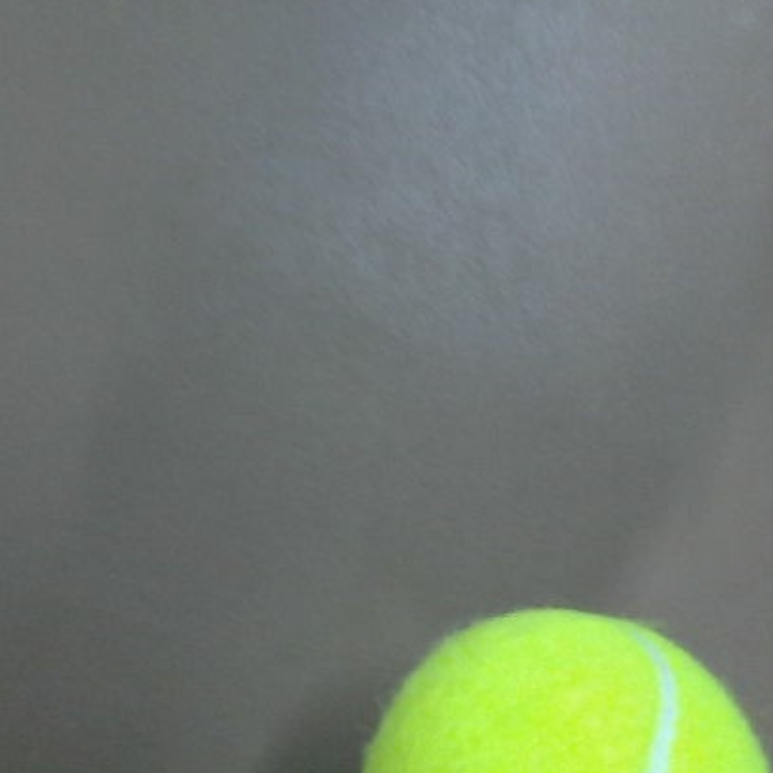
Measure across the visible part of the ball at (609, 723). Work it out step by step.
Real span ~ 5.9 cm
Opposite edges: (380, 723), (747, 723)
Span in pixels = 747 - 380 = 367 px
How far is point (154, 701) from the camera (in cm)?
22.3
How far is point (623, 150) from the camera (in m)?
0.273
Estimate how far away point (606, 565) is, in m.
0.250
